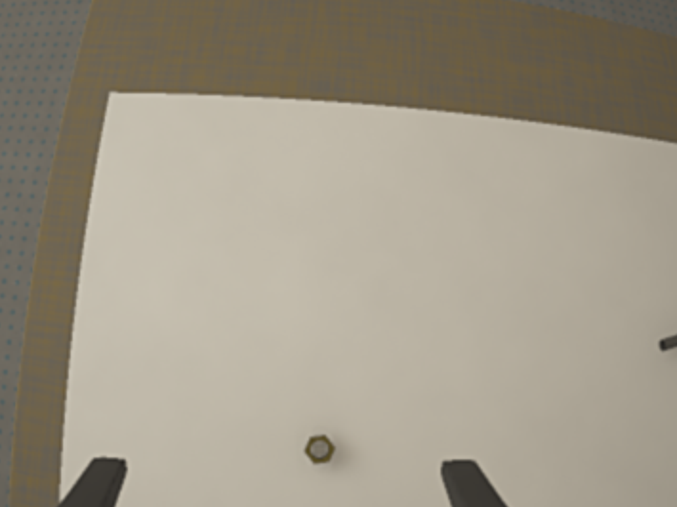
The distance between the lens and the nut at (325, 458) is 26.3 cm.
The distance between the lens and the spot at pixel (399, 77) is 31.5 cm.
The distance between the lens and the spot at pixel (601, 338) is 29.3 cm.
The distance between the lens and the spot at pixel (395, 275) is 29.1 cm.
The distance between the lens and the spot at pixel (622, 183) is 31.3 cm.
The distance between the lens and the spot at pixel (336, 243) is 29.1 cm.
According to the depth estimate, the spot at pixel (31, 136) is 105.1 cm from the camera.
